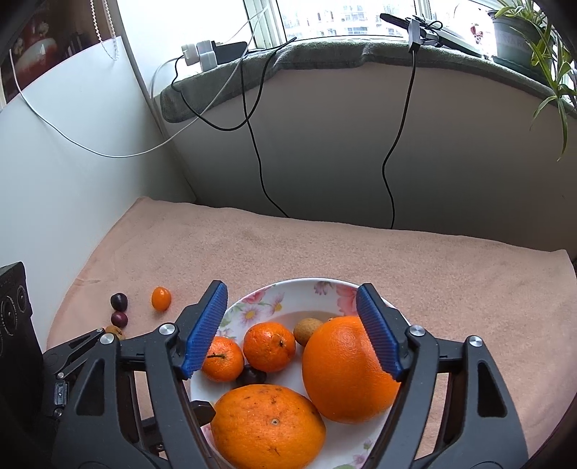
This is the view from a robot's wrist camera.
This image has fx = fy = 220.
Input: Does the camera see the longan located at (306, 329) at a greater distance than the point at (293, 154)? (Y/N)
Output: N
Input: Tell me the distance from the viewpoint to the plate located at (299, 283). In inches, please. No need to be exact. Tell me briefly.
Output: It's 7 inches away.
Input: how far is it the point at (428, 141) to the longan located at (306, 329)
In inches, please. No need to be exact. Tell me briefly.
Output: Around 12 inches.
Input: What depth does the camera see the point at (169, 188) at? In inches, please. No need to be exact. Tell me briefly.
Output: I'd estimate 20 inches.
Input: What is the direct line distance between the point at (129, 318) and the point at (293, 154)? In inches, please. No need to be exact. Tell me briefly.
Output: They're about 14 inches apart.
